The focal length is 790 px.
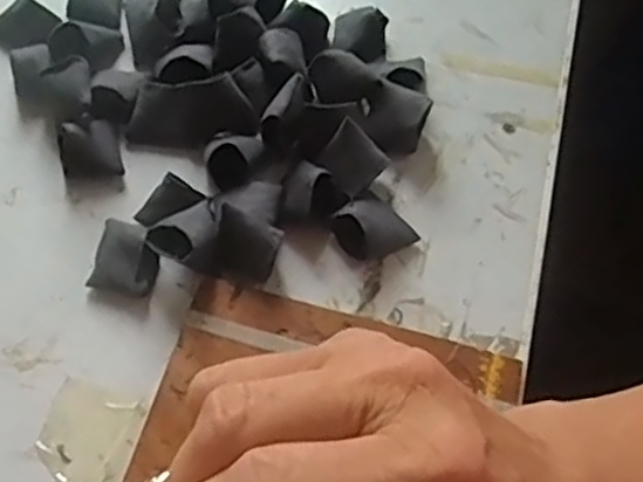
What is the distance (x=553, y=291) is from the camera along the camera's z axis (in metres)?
1.121

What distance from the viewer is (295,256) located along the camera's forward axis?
1.472 ft

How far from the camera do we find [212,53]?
0.502m

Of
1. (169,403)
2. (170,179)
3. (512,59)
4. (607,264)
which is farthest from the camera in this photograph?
(607,264)

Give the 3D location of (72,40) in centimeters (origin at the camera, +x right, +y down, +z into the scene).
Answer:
(-15.9, -12.8, 49.6)

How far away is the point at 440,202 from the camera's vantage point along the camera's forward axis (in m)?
0.467

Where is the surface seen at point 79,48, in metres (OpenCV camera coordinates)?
(-0.154, -0.122, 0.495)

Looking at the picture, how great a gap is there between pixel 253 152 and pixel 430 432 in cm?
31.6

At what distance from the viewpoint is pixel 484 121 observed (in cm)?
49.5

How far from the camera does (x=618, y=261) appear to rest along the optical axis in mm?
1035

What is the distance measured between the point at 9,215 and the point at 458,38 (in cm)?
30.8

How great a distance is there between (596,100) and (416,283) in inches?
20.56

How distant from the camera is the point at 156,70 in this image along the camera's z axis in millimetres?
498

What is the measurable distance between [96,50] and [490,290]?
0.947 feet

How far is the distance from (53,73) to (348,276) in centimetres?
21.6

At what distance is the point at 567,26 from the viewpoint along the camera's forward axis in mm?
528

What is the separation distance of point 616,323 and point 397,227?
76.2cm

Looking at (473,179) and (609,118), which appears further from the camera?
(609,118)

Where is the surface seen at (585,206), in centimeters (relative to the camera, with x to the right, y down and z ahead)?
(32.9, -4.3, 99.6)

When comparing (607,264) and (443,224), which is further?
(607,264)

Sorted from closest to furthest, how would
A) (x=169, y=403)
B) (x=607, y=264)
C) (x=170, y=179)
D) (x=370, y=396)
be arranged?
(x=370, y=396)
(x=169, y=403)
(x=170, y=179)
(x=607, y=264)

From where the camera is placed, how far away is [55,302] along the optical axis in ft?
1.434

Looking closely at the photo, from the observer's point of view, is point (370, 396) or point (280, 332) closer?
point (370, 396)
